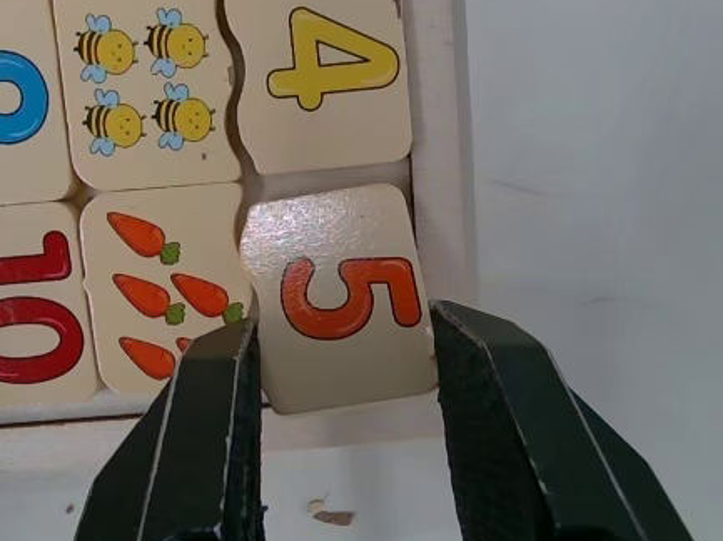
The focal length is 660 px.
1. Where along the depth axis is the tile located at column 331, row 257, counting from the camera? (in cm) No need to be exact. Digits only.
10
